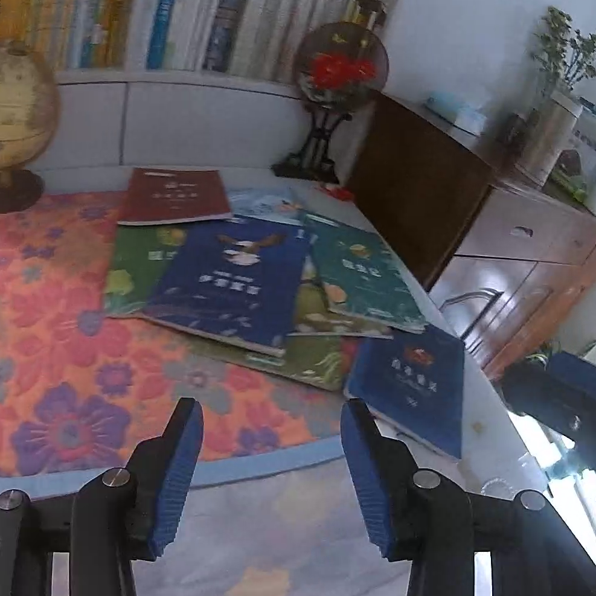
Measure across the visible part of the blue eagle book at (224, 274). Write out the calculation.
Actual span ≈ 15.9 cm
Endpoints: (172, 260), (295, 293)
Apparent span = sqrt((295 - 172)^2 + (293 - 260)^2) = 127 px
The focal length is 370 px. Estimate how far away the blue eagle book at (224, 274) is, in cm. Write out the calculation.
Depth = focal length * actual span / apparent span = 370 * 15.9 / 127 = 46.3 cm
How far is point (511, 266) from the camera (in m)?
0.701
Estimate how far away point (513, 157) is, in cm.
69.1
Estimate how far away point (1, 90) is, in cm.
32.2
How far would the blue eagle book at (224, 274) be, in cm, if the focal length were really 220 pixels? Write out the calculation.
Depth = focal length * actual span / apparent span = 220 * 15.9 / 127 = 27.5 cm
